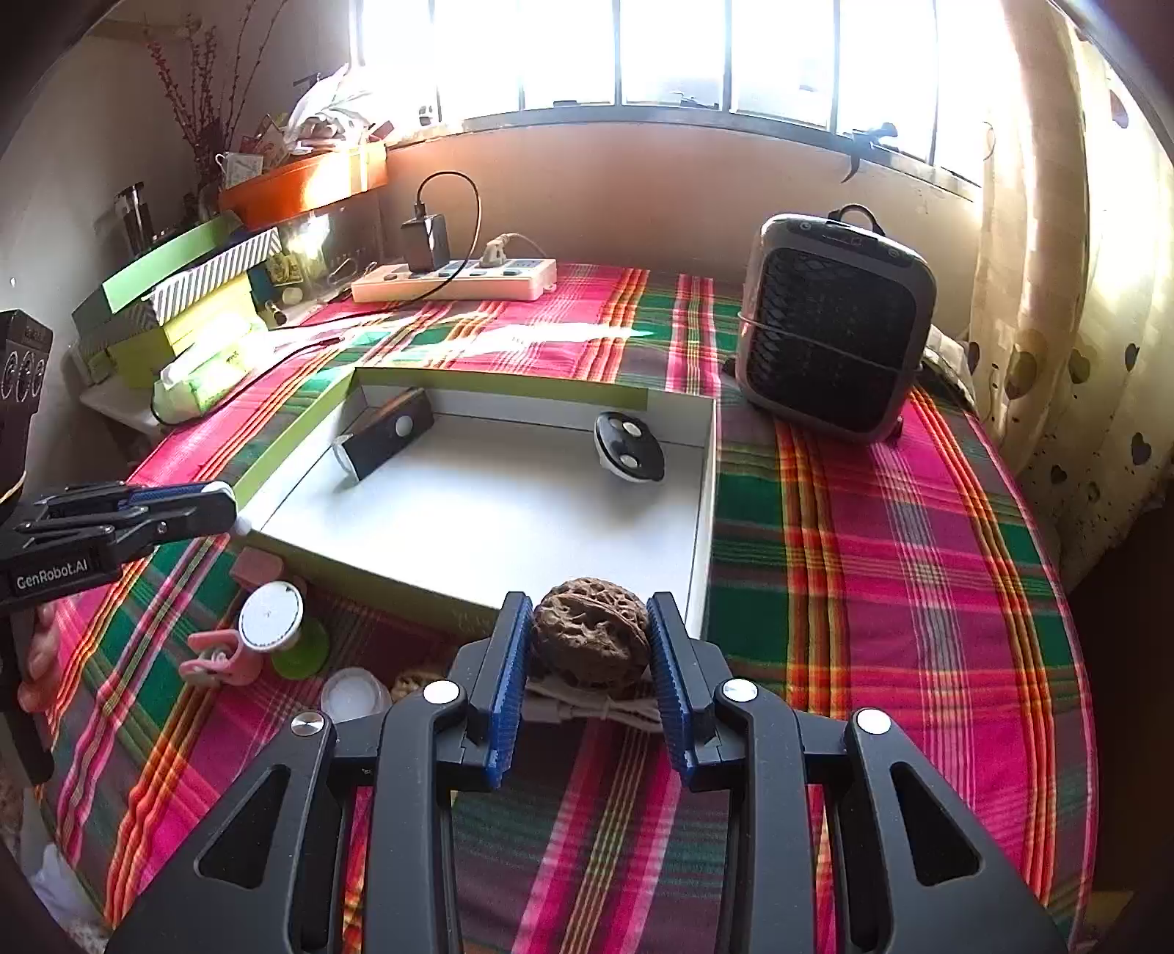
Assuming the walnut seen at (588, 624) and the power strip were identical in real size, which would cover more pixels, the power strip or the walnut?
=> the walnut
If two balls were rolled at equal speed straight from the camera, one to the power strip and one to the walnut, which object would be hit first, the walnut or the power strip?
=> the walnut
